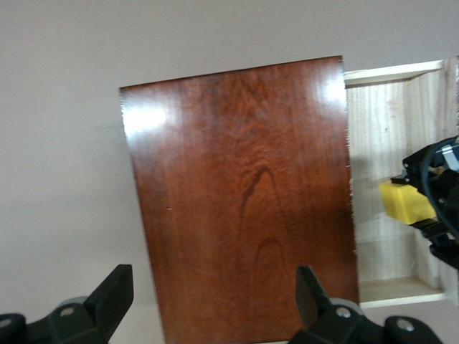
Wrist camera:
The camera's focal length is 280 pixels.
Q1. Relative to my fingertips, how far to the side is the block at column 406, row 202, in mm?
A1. 216 mm to the right

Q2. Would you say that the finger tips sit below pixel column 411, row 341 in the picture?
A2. no

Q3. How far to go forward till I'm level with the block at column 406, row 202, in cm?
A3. 16.3 cm

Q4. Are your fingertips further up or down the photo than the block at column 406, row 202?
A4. down

